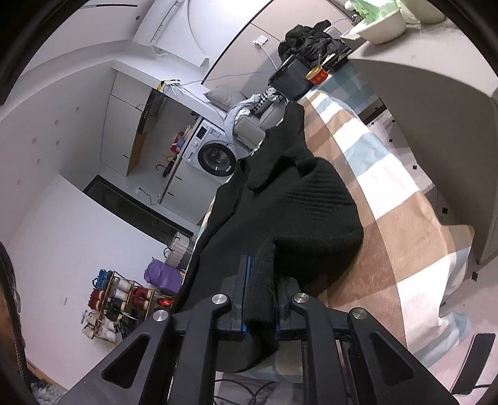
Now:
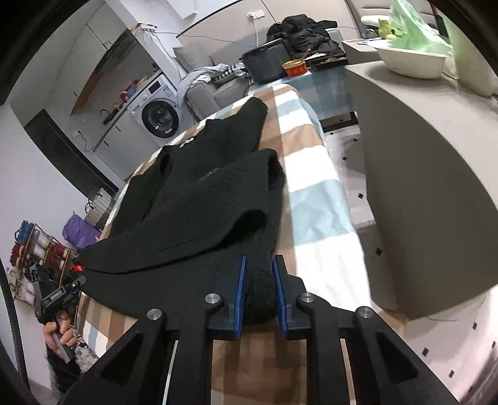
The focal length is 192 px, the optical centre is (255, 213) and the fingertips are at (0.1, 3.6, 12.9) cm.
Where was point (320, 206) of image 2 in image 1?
[364, 149]
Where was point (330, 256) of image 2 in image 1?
[380, 172]
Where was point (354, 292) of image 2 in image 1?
[403, 184]
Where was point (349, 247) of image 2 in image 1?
[390, 162]
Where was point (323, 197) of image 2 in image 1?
[364, 144]
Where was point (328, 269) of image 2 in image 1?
[381, 179]
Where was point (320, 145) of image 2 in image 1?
[353, 120]
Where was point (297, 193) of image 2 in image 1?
[348, 151]
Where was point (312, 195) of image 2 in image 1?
[357, 147]
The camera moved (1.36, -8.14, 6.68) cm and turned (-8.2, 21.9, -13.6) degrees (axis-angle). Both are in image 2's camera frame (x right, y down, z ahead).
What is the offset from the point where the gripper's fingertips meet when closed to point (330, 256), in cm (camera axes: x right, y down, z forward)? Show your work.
Match in image 1: (380, 172)
Lens distortion: noticeable, but triangulation still works here
Without the rotation = (380, 172) rotated by (8.2, -21.9, 13.6) degrees = (303, 170)
Disparity in y = 170 - 256 = -86 px
Pixels from centre = 170 - 213 = -43 px
Depth = (focal length · move down - pixels from centre · move ahead) / disparity = (192 · (-8.14) - (-43) · 6.68) / (-86) = (-1562.88 - (-287.24)) / (-86) = -1275.64 / (-86) = 14.8 cm
Right of the camera ≈ 6.3 cm
Down from the camera ≈ 3.5 cm
From the fingertips = (right, down, depth) - fingertips = (6.3, 3.5, 14.8) - (0.1, 3.6, 12.9) = (6.2, -0.1, 1.9) cm
Between the fingers? no
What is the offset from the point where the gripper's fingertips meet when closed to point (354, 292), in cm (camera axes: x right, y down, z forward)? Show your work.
Match in image 1: (403, 184)
Lens distortion: too large to triangulate
Depth ≈ 11.8 cm
Right of the camera ≈ 7.2 cm
Down from the camera ≈ 5.7 cm
From the fingertips = (right, down, depth) - fingertips = (7.2, 5.7, 11.8) - (0.1, 3.6, 12.9) = (7.1, 2.1, -1.1) cm
Between the fingers? no
